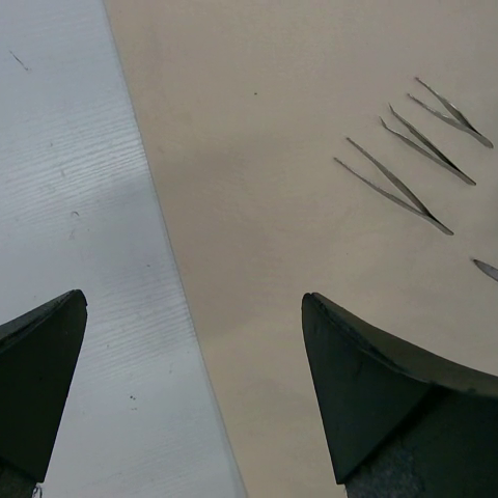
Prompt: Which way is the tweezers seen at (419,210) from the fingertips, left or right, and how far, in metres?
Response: right: 0.194

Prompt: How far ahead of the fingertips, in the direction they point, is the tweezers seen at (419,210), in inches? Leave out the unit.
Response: 7.3

